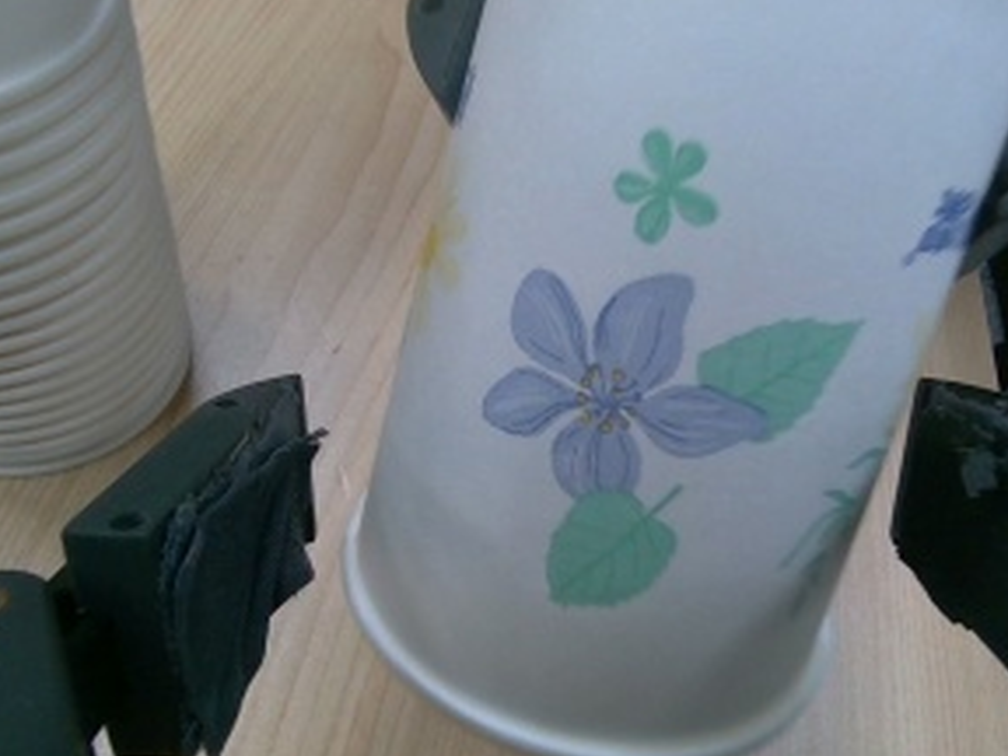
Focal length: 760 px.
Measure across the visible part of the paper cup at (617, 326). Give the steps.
Real size ~ 5.1 cm
Opposite edges: (424, 277), (906, 400)
Size in the image = sqrt((906 - 424)**2 + (400 - 277)**2) = 497 px
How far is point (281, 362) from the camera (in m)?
0.207
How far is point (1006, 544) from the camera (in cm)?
7.5
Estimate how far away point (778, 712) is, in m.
0.089
